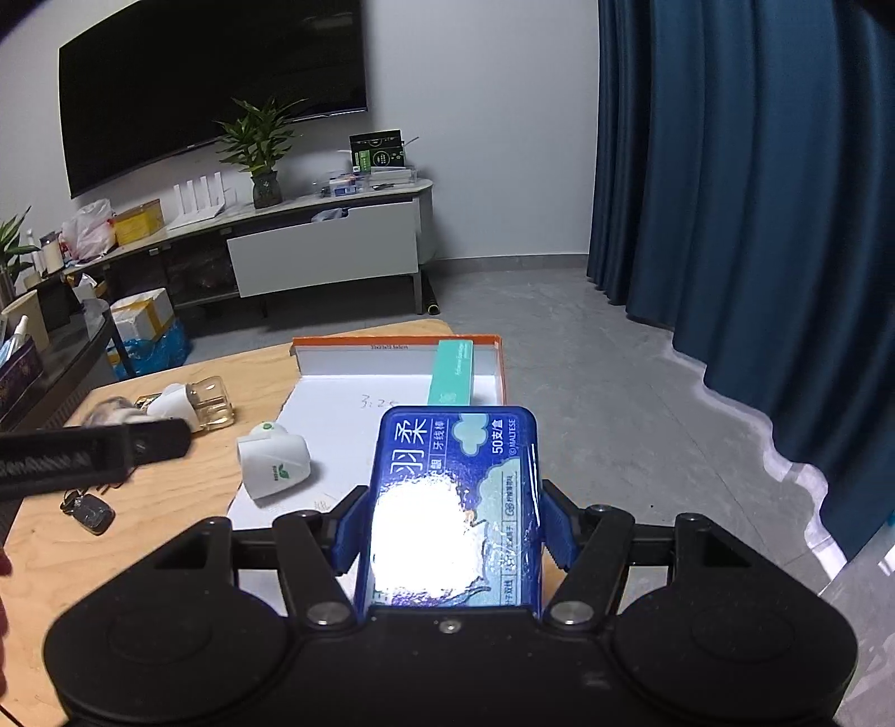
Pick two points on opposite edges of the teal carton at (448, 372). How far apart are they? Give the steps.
Actual span ≈ 3.2 cm
Opposite edges: (432, 371), (473, 374)
Span in pixels = sqrt((473 - 432)^2 + (374 - 371)^2) = 41 px
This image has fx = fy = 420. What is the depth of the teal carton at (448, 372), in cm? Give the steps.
Depth = focal length * actual span / span in pixels = 420 * 3.2 / 41 = 32.8 cm
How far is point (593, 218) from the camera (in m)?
1.466
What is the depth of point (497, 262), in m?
1.685
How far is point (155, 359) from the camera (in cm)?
104.3
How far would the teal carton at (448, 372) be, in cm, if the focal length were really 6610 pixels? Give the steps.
Depth = focal length * actual span / span in pixels = 6610 * 3.2 / 41 = 515.9 cm
